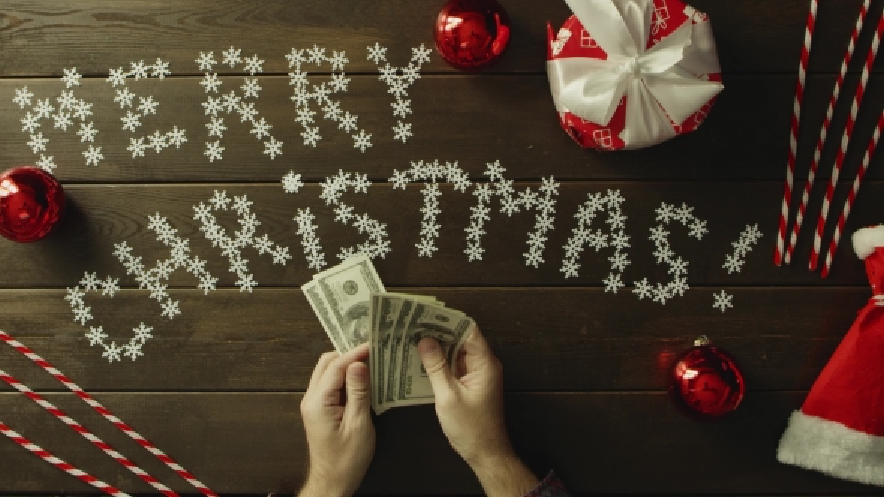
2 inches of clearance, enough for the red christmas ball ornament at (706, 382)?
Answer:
nope
